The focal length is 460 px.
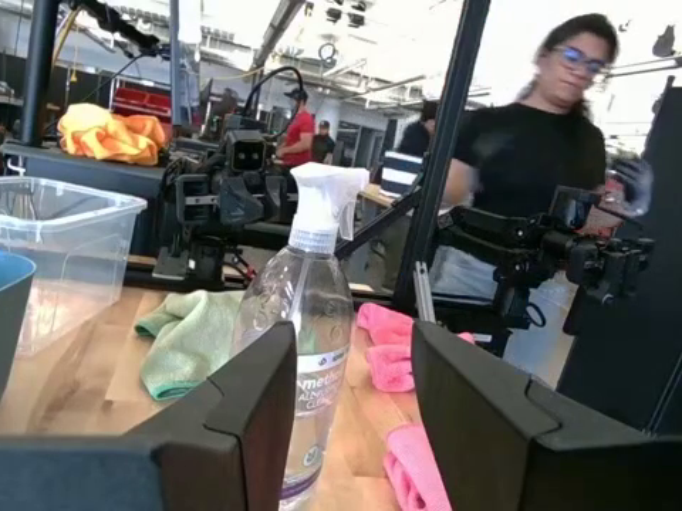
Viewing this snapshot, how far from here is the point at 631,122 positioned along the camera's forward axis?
4.048 metres

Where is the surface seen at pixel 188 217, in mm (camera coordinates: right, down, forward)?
(-194, -48, 573)

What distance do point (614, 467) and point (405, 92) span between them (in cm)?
495.5

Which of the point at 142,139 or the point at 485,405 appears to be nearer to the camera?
the point at 485,405

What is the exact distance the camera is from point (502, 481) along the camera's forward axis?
0.067 m

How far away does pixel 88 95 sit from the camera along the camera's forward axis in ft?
12.341

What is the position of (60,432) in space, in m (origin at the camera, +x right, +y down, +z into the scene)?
(-0.224, 0.141, 0.351)

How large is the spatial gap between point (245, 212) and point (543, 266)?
574 millimetres

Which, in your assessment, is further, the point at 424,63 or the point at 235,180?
the point at 424,63

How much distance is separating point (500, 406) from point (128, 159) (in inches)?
47.55

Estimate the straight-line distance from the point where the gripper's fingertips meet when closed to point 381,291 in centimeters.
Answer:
78.7

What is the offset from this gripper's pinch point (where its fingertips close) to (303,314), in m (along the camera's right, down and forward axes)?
(-0.029, 0.019, 0.193)

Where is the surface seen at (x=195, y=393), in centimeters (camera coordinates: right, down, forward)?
(-2.2, 2.1, 6.9)

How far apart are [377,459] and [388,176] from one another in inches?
77.32

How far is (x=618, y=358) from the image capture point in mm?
2152

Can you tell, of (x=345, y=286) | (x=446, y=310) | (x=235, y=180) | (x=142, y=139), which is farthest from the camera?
(x=142, y=139)

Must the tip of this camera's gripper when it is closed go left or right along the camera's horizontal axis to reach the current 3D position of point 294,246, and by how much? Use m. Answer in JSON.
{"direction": "left", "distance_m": 0.036}

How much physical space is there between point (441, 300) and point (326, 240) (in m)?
0.621

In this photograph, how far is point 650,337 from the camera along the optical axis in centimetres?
206.0

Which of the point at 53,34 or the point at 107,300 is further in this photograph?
the point at 53,34

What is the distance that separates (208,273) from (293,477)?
1.584 feet

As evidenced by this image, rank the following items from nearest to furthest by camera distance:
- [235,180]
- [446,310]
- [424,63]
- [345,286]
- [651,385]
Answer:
[345,286] → [235,180] → [446,310] → [651,385] → [424,63]

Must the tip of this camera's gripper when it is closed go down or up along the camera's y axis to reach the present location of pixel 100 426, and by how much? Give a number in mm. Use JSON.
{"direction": "down", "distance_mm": 124}

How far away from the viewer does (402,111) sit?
473.1 cm

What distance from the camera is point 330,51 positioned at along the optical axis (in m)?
4.499

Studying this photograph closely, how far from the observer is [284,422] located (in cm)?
8.7

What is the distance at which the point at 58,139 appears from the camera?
3.856 feet
